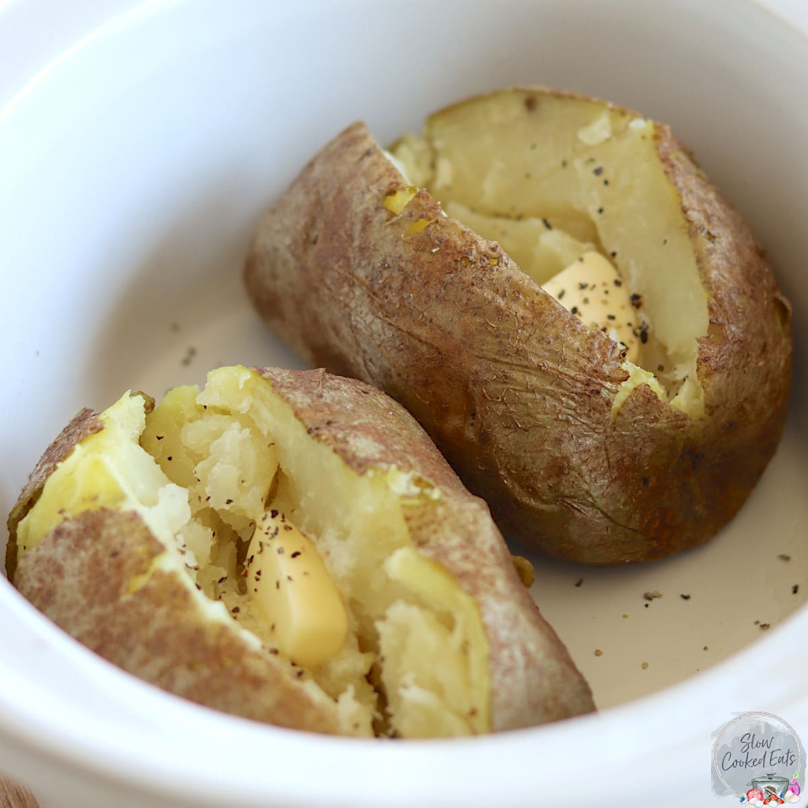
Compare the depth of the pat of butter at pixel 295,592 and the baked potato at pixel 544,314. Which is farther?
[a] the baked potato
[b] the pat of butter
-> [a]
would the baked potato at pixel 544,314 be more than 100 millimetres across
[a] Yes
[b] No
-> [b]
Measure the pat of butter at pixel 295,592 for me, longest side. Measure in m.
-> 0.025 metres.
